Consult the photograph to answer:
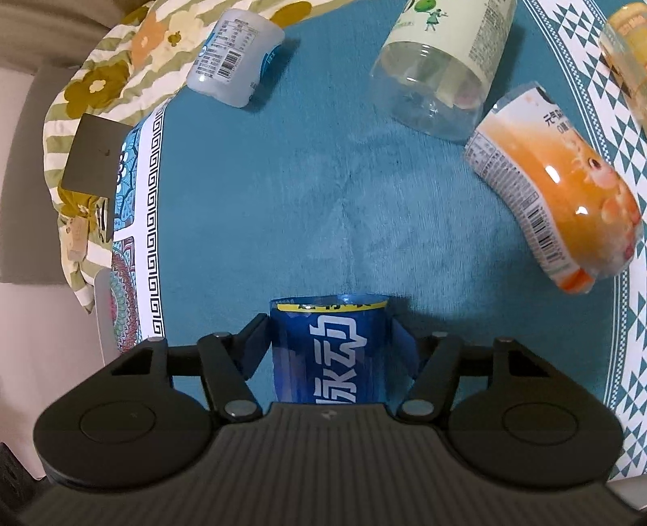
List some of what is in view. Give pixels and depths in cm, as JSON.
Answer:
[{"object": "blue cup", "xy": [327, 352], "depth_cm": 11.7}, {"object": "orange cup", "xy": [554, 211], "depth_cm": 9.3}]

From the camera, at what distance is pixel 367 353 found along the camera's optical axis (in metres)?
0.119

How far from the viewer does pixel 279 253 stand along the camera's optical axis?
0.217 metres

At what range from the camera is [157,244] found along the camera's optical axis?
0.975 feet

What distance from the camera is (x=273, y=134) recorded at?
8.80 inches

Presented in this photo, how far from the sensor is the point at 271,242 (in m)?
0.220

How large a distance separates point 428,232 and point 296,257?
0.092m

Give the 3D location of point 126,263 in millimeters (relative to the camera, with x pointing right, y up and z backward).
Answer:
(-269, -20, -338)

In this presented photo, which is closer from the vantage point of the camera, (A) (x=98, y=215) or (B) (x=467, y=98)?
(B) (x=467, y=98)

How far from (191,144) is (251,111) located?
8.4 cm

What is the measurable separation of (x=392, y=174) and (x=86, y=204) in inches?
44.35

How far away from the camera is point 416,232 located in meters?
0.171

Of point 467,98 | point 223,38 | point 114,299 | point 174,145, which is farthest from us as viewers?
point 114,299

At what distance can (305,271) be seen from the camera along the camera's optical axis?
206 mm

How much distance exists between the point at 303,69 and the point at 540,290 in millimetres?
229

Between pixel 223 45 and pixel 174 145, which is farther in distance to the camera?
pixel 174 145

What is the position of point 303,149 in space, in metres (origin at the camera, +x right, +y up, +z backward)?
(-0.018, 0.071, -0.210)

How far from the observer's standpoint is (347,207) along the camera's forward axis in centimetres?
19.2
